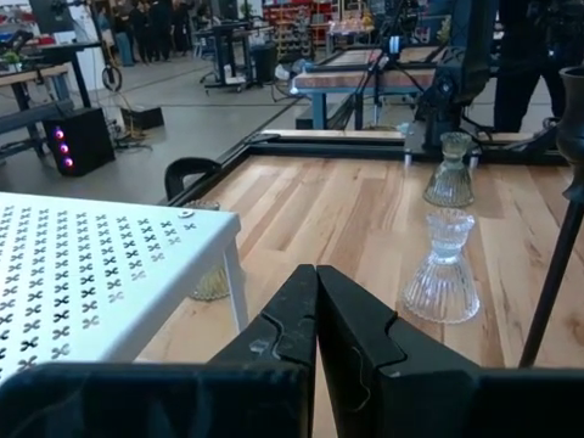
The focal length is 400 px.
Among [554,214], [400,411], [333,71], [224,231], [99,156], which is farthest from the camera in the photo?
[99,156]

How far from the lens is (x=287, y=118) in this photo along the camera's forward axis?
439.3 centimetres

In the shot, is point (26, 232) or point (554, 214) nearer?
point (26, 232)

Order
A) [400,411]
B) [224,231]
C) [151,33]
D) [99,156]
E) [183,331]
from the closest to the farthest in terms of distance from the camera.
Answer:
[400,411], [224,231], [183,331], [99,156], [151,33]

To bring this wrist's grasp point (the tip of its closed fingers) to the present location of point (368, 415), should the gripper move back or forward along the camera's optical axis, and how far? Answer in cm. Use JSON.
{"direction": "back", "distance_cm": 4.6}

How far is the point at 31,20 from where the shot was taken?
3891 mm

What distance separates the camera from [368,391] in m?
0.063

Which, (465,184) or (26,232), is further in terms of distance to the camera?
(465,184)

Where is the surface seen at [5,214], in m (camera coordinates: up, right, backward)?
(0.003, -0.198, -0.263)

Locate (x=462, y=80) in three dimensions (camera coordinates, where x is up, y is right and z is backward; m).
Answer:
(0.216, 0.266, -0.622)

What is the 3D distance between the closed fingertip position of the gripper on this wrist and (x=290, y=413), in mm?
74

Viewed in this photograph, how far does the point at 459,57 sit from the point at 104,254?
0.608 meters

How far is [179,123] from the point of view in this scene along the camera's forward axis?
15.671 feet

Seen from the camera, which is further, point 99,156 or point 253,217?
point 99,156

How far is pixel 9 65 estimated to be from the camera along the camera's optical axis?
3.369m

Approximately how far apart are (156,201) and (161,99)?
9.958 ft

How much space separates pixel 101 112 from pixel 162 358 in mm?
3835

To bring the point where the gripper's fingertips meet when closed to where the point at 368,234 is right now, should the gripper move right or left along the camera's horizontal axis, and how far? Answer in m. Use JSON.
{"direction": "right", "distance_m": 0.092}

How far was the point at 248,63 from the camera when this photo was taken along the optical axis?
5519 mm

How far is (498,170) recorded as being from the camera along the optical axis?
2.198 ft

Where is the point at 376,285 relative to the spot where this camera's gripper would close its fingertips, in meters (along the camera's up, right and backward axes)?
(-0.050, 0.083, -0.312)

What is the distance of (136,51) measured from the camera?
5360mm

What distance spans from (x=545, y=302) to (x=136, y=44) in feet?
19.978

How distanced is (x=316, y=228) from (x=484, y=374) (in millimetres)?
507

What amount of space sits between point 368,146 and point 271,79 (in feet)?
17.342

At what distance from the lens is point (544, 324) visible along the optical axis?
181 millimetres

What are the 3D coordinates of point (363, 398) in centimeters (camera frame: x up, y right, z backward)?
(-3.0, 1.2, -6.5)
